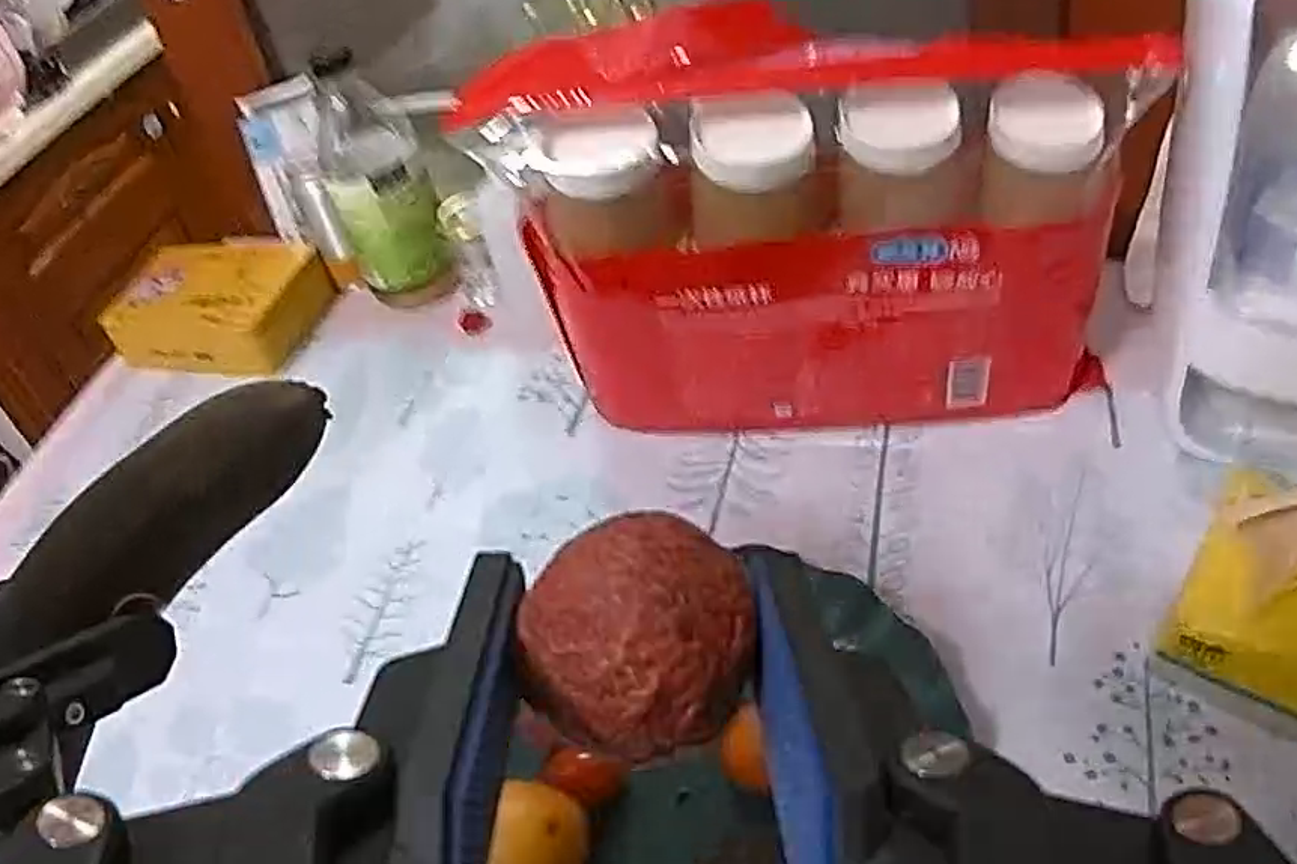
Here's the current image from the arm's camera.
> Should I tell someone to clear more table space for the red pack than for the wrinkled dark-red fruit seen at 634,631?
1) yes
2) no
1
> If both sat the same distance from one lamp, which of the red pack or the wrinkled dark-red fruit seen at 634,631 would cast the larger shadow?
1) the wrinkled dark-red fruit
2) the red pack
2
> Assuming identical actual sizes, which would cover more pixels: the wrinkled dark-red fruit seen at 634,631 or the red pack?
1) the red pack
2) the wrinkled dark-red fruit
2
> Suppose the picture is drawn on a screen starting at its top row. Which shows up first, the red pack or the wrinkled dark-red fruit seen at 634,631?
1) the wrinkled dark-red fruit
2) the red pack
2
